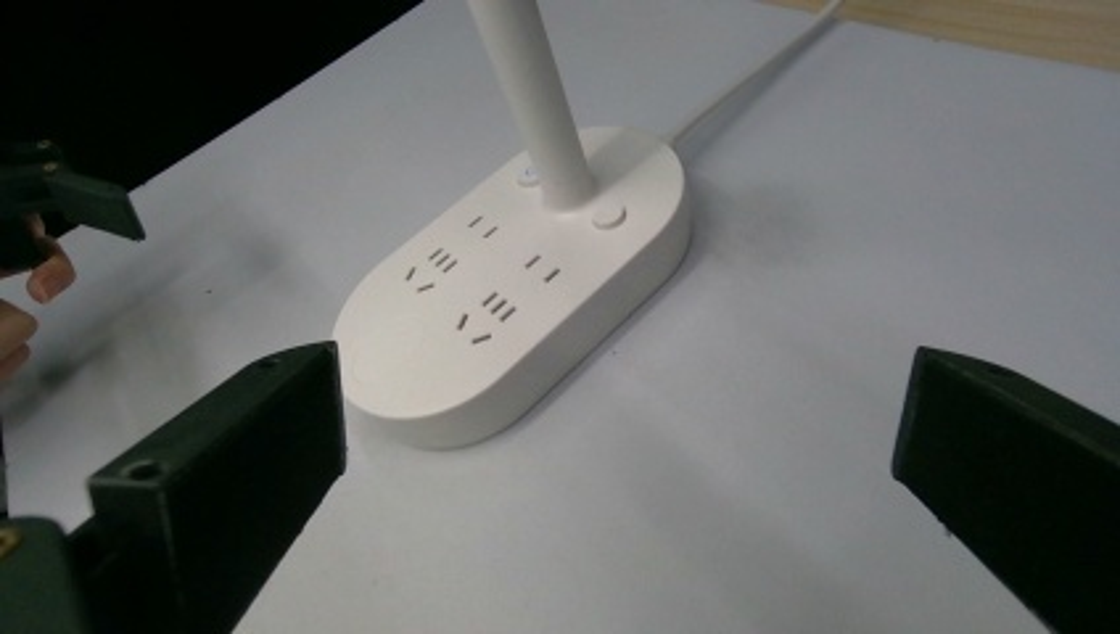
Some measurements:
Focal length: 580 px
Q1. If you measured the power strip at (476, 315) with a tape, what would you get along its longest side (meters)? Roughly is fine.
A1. ~0.17 m

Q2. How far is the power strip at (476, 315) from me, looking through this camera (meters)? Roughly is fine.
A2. ~0.23 m

